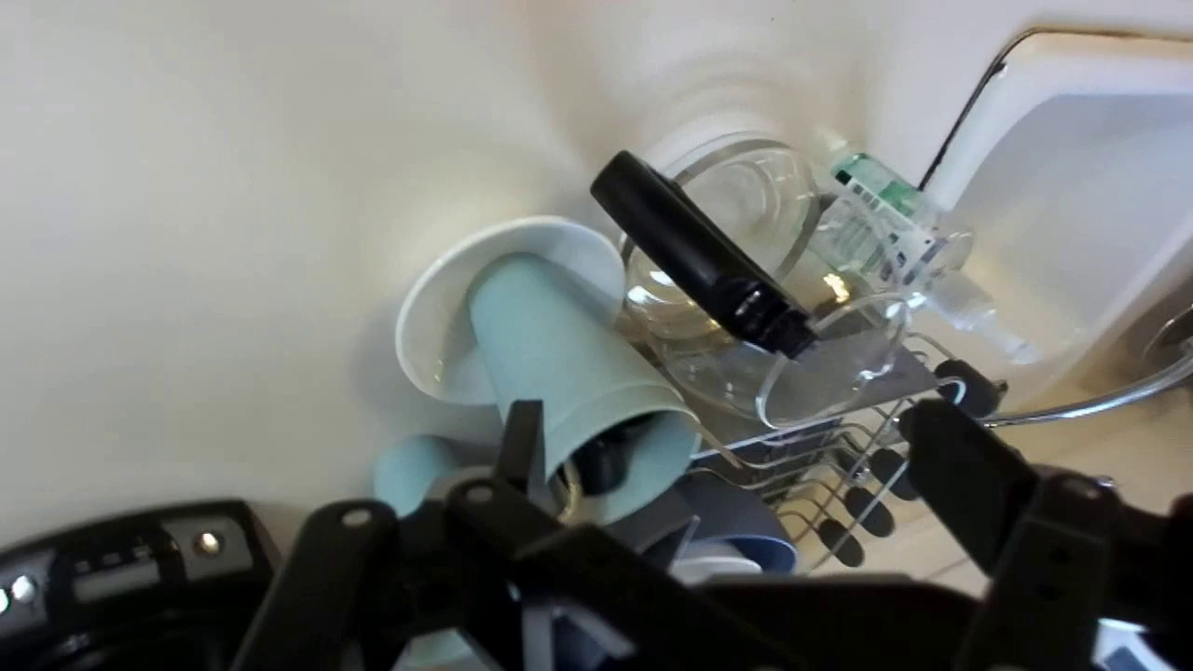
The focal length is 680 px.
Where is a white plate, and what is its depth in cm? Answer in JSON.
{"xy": [441, 362], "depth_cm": 43.6}
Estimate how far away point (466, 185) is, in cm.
35.5
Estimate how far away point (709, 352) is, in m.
0.480
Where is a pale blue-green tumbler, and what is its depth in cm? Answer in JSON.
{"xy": [561, 362], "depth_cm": 33.0}
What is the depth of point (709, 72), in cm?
37.4
